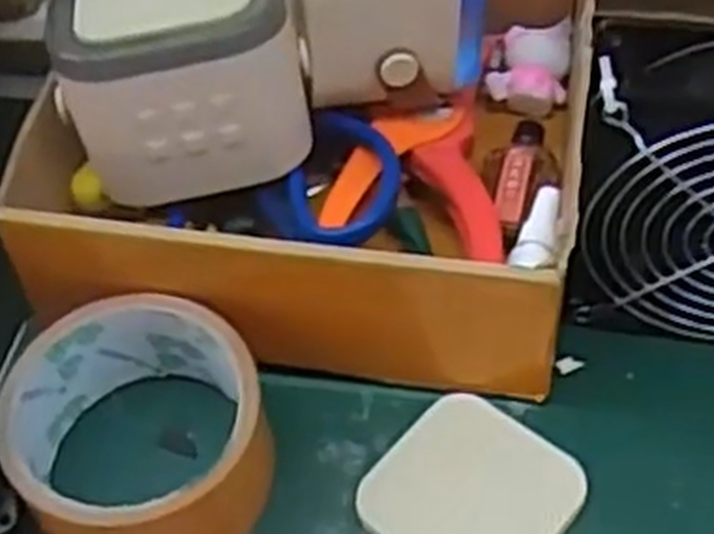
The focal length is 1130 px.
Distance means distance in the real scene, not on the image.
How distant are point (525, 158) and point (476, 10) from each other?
69 millimetres

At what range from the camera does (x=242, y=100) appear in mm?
414

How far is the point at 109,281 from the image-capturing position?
42.2 cm

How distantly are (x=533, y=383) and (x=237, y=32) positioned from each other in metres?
0.165

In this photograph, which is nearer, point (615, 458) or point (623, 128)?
point (623, 128)

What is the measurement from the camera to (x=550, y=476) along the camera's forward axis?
0.393 m

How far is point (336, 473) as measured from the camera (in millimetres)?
408

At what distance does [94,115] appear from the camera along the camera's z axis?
414 mm

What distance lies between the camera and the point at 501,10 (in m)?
0.509

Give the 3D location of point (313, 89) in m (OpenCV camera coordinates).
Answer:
(-0.017, -0.070, 0.444)

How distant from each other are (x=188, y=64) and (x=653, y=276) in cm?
18.3

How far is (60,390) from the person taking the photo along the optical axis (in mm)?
411

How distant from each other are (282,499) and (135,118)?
0.146 meters

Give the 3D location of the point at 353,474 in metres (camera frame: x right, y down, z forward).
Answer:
(-0.001, 0.075, 0.407)

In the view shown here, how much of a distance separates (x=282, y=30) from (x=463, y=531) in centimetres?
18.9

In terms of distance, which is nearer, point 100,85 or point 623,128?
point 623,128

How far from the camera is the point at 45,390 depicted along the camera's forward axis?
0.405 m

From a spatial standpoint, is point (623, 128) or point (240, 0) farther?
point (240, 0)

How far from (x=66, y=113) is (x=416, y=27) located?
0.137 meters

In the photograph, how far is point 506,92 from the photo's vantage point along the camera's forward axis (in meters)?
0.501

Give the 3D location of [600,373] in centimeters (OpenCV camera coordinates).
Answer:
(9.2, 4.0, 42.7)
